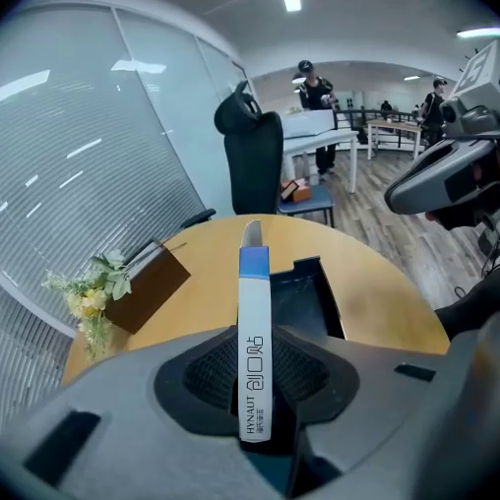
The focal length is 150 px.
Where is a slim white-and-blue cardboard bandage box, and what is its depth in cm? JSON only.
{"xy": [255, 295], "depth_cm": 10.0}
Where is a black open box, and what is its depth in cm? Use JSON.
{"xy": [310, 265], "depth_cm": 22.5}
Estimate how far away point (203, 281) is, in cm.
32.2
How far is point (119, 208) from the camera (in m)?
0.555
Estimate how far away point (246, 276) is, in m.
0.104
